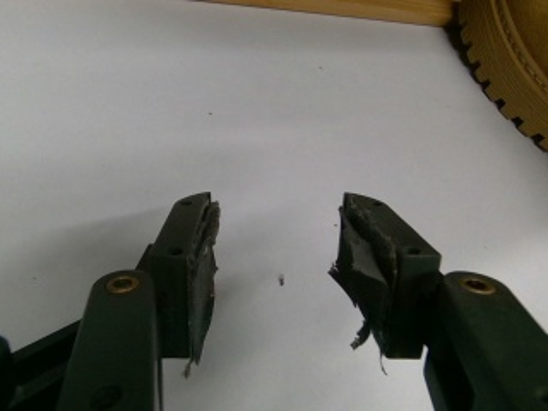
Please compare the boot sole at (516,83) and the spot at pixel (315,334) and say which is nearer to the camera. spot at pixel (315,334)
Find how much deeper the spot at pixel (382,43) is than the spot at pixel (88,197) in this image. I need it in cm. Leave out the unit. 14.3
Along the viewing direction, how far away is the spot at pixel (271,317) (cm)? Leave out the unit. 13.6
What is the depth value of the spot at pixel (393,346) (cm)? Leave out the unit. 8.1
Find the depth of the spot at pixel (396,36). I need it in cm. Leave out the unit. 28.1
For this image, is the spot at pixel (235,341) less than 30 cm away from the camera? Yes
